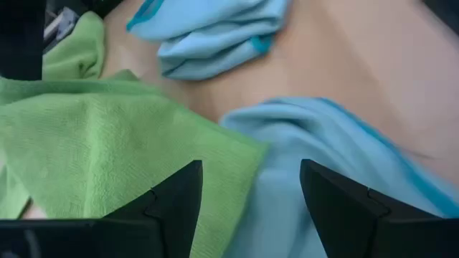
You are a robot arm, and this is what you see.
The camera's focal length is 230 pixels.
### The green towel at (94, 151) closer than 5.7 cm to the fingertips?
No

